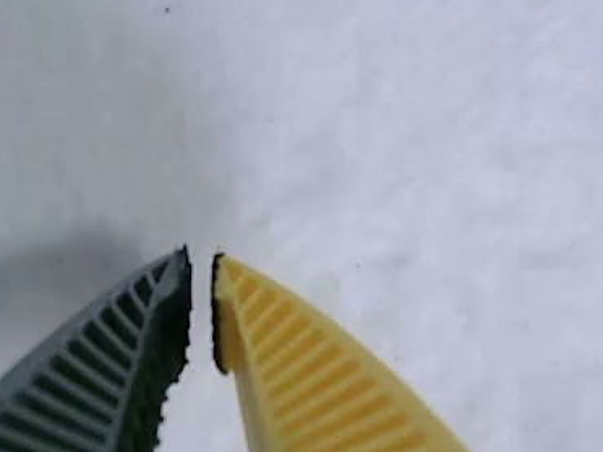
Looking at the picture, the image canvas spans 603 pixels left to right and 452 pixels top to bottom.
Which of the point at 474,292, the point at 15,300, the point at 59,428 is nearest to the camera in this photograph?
the point at 59,428

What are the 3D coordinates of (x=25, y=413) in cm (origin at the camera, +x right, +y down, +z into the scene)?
(-3.3, 2.3, 8.8)

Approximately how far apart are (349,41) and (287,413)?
0.274 ft

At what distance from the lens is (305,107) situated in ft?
0.48

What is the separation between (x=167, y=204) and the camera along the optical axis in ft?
0.46

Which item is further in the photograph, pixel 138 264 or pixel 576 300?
pixel 576 300

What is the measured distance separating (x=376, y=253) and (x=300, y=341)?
45 millimetres

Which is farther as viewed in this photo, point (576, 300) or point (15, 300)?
point (576, 300)

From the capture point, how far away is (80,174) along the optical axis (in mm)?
136

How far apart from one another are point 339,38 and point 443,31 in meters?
0.02

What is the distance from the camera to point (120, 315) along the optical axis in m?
0.11

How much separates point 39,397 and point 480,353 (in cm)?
9.3

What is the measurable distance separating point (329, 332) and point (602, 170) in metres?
0.09

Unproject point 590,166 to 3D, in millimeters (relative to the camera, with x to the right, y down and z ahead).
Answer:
(62, -13, 163)

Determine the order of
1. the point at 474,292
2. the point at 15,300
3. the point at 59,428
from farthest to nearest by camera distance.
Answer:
1. the point at 474,292
2. the point at 15,300
3. the point at 59,428

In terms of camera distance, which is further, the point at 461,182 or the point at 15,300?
the point at 461,182

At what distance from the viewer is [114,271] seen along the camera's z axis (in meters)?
0.14

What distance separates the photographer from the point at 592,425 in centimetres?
15.9

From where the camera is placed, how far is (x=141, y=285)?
4.64 inches

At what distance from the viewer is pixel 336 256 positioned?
14.8 centimetres

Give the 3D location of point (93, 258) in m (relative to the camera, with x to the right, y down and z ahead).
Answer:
(-0.039, 0.006, 0.136)

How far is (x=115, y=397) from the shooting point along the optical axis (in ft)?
0.31

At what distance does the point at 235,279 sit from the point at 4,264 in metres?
0.04
